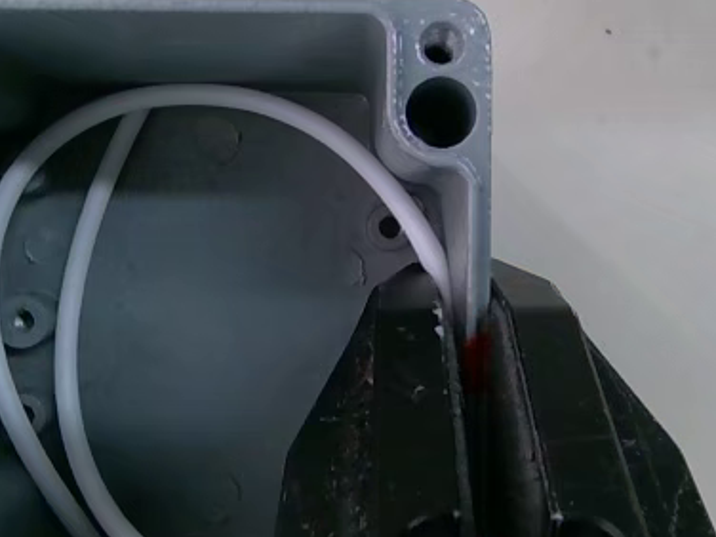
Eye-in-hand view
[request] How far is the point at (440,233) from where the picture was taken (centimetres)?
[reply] ~9.5 cm.
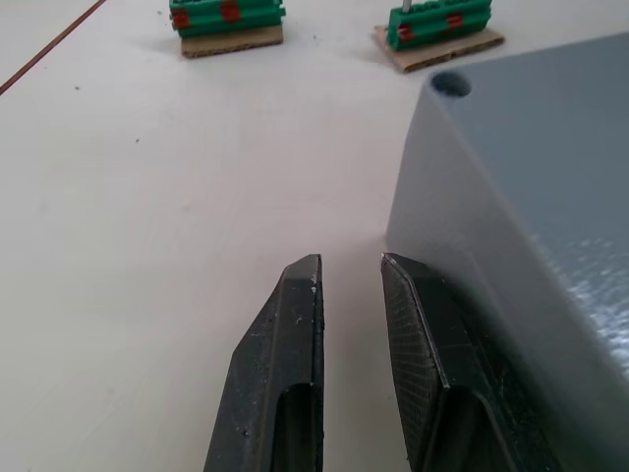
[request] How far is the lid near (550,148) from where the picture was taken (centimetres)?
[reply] ~6.4 cm.
